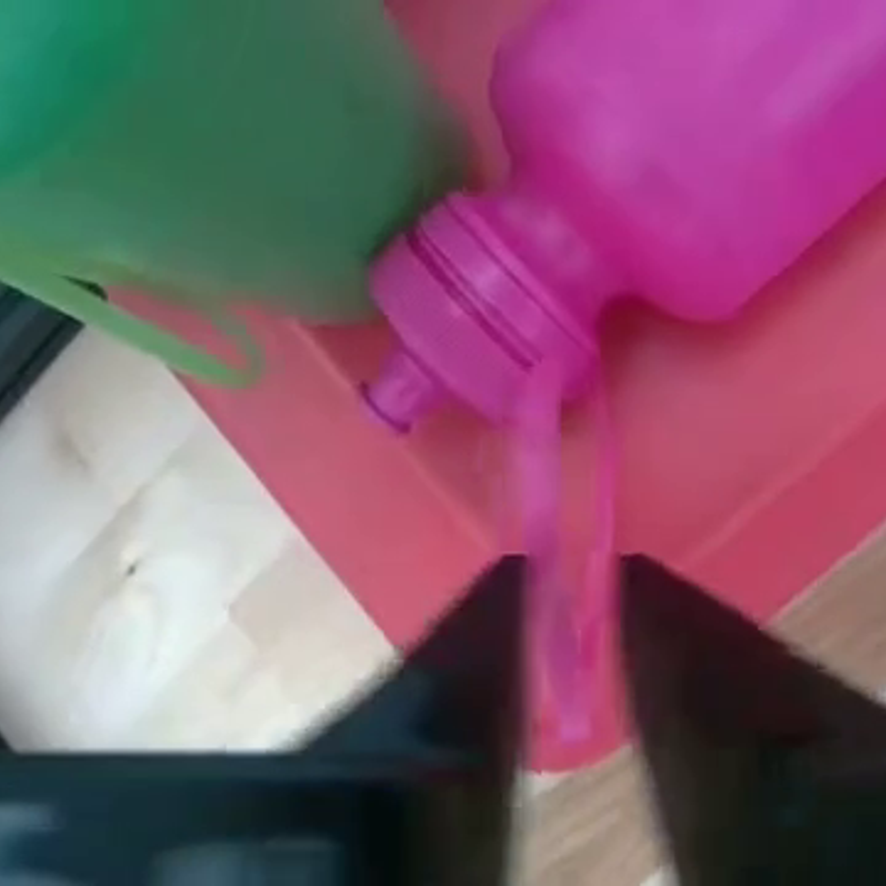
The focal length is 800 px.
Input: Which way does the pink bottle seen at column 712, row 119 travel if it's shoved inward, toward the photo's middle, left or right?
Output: left
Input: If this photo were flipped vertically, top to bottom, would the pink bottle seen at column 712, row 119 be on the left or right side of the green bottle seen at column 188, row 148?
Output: right
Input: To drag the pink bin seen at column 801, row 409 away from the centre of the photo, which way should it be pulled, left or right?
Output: right
